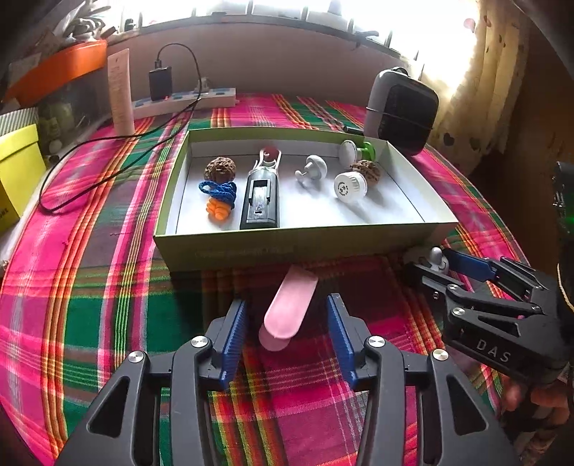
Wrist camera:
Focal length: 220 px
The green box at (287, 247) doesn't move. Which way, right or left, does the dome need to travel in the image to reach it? left
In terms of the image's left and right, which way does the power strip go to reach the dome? right
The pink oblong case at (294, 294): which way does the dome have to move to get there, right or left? left
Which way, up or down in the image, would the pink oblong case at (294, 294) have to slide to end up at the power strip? up
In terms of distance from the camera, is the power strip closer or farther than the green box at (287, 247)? farther
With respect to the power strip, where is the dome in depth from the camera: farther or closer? closer
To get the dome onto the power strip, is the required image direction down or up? up
